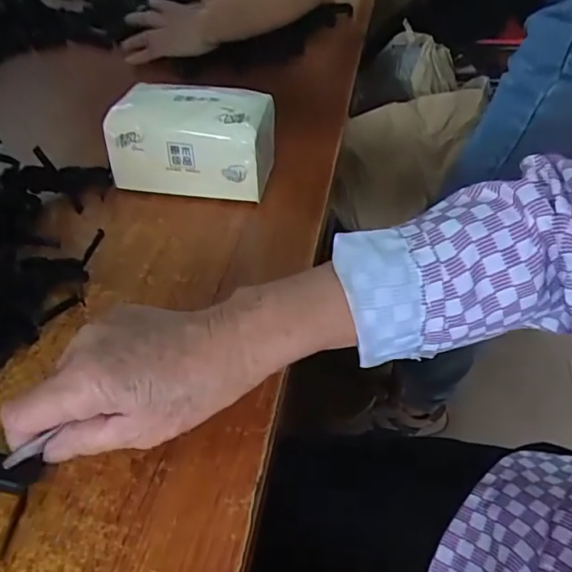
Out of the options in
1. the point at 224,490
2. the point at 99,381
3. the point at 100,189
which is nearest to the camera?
the point at 99,381

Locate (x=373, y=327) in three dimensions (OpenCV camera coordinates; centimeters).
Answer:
(4.8, 2.3, 28.3)

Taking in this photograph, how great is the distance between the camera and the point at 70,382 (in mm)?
245

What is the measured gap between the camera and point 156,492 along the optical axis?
0.894 ft

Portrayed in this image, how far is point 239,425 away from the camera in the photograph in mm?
307

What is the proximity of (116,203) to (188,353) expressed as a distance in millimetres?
257

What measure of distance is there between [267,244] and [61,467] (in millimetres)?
247

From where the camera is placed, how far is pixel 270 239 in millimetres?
460

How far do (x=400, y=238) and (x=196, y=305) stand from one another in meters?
0.158

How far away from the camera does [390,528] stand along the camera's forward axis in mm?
487

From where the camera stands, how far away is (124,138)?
43.8 cm

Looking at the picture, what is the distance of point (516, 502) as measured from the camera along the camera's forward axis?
0.354 meters

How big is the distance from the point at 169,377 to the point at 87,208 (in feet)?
0.851

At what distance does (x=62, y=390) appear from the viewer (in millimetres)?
244

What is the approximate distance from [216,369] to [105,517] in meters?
0.095

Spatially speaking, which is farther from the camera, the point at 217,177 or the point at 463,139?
the point at 463,139

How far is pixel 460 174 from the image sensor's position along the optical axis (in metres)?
0.672

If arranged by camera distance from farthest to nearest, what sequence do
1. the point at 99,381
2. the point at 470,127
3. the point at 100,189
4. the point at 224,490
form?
1. the point at 470,127
2. the point at 100,189
3. the point at 224,490
4. the point at 99,381

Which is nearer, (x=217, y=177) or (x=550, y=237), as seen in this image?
(x=550, y=237)

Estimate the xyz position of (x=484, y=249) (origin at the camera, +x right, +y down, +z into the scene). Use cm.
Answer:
(10.9, -2.0, 28.4)

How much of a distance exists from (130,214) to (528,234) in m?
0.325

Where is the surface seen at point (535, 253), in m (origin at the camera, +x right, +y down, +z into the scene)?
(0.134, -0.018, 0.279)

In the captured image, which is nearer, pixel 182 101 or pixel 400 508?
pixel 182 101
